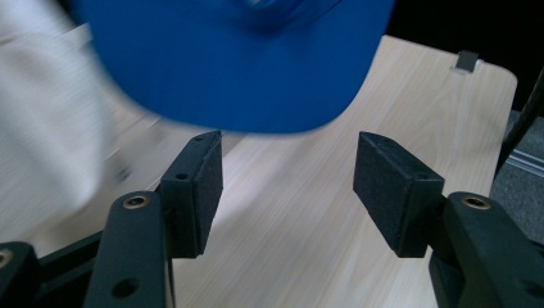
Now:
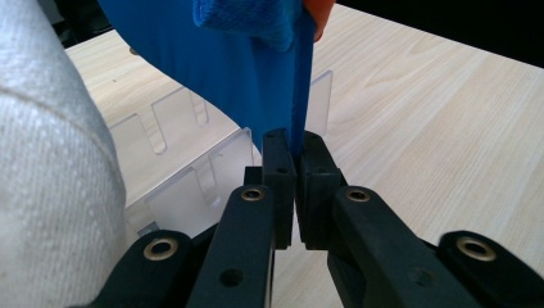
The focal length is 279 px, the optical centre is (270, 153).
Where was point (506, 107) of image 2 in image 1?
[379, 69]
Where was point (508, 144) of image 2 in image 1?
[377, 93]
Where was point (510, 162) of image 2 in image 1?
[377, 105]
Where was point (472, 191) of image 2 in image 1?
[350, 125]
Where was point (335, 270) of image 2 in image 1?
on the gripper
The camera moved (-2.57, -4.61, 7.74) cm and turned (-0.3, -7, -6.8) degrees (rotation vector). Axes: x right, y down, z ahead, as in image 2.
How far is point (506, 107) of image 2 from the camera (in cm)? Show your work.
Same point in image 1: (379, 69)
Lens distortion: small
Corrected for the turn = (379, 69) rotated by (0.3, 7, 6.8) degrees = (431, 79)
Shift in x = 431 − 506 = -75 px
Pixels from centre = 431 − 270 = 161 px
Depth = (focal length × move right − pixels from centre × move ahead) ÷ shift = (279 × (-2.57) − 161 × 7.74) ÷ (-75) = (-717.03 − 1246.14) ÷ (-75) = -1963.17 ÷ (-75) = 26.2 cm
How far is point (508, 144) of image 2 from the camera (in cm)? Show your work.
Same point in image 1: (377, 93)
Lens distortion: small
Corrected for the turn = (377, 93) rotated by (0.3, 7, 6.8) degrees = (425, 104)
Shift in x = 425 − 508 = -83 px
Pixels from centre = 425 − 270 = 155 px
Depth = (focal length × move right − pixels from centre × move ahead) ÷ shift = (279 × (-2.57) − 155 × 7.74) ÷ (-83) = (-717.03 − 1199.7) ÷ (-83) = -1916.73 ÷ (-83) = 23.1 cm
